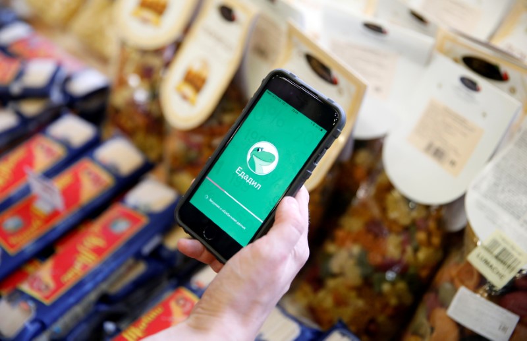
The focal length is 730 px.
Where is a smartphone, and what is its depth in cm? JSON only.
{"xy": [259, 164], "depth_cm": 52.2}
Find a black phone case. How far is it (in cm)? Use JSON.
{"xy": [294, 183], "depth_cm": 50.8}
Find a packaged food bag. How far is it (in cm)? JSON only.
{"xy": [406, 205], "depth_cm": 63.7}
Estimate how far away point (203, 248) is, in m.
0.537
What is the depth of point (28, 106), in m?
0.831
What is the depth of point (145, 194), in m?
0.725
